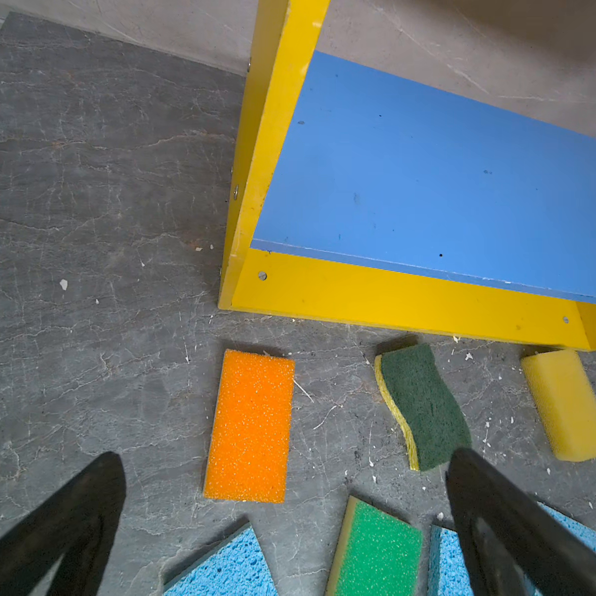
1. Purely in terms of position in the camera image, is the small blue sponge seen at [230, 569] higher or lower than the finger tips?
The small blue sponge seen at [230, 569] is lower in the camera image.
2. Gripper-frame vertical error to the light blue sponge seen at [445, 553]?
You'd move 25.4 cm down.
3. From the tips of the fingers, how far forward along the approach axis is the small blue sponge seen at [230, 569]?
7.7 cm forward.
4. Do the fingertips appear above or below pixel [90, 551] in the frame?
In the frame, the fingertips are above pixel [90, 551].
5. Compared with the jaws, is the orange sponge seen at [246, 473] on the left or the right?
Left, that's it.
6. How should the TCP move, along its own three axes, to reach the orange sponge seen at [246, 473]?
The fingertips will meet the orange sponge seen at [246, 473] after a gripper-frame move of 3.4 cm left, 17.3 cm down and 12.3 cm forward.
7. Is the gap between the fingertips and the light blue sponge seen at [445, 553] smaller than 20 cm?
no
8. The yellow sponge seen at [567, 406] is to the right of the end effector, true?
yes
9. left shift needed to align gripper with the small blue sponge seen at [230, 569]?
yes
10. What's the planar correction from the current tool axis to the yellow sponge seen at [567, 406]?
Move the gripper 32.6 cm right and 20.4 cm down.
